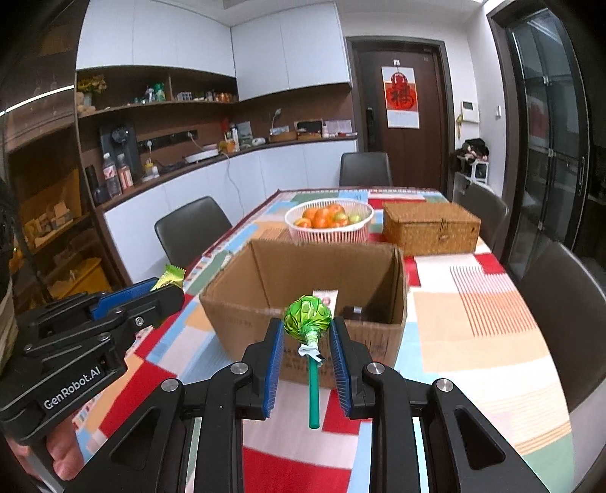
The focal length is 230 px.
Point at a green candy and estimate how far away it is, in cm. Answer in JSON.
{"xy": [308, 319], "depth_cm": 11.0}
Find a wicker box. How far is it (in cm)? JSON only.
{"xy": [428, 228], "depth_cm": 50.5}
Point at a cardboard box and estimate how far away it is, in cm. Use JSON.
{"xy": [268, 276], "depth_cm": 39.9}
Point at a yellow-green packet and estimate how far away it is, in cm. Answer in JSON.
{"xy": [173, 274], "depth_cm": 13.3}
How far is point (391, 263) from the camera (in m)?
0.314
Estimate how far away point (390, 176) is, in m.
1.571
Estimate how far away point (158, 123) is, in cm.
125.5
